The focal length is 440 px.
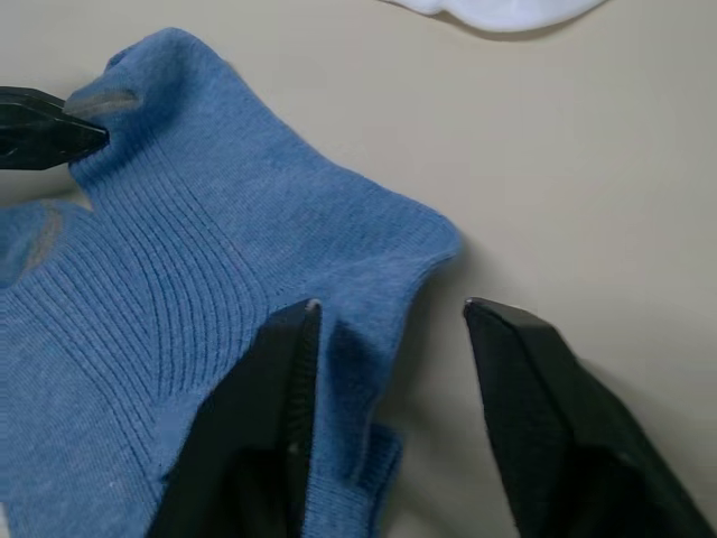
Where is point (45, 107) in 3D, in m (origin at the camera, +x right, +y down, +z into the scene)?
(-0.122, -0.063, 0.169)

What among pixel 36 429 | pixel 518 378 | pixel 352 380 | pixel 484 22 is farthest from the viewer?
pixel 484 22

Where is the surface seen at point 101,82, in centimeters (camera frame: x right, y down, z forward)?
(-10.3, -7.5, 17.4)

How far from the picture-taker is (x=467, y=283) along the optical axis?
11.6 cm

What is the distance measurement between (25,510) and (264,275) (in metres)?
0.09

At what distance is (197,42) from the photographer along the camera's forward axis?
0.18 m

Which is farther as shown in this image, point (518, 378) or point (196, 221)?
point (196, 221)

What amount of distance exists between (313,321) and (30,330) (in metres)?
0.11

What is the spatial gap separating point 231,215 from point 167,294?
0.103 ft

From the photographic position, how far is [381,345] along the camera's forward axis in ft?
0.31

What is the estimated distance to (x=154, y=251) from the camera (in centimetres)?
14.5

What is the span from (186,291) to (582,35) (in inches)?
6.10

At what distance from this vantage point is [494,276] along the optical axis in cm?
11.5

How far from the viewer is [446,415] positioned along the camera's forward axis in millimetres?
101

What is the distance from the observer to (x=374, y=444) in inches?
3.90

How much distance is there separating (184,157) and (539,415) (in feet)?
0.50

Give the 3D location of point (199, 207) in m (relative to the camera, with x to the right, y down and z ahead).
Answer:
(-0.054, -0.020, 0.149)

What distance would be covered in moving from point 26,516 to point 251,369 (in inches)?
3.93

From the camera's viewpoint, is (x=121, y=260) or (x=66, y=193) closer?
(x=121, y=260)

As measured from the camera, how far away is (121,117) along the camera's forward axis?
0.576ft

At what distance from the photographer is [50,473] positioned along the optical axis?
11.7 cm

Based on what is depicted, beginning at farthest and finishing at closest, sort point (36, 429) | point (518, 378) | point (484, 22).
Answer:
point (484, 22) > point (36, 429) > point (518, 378)
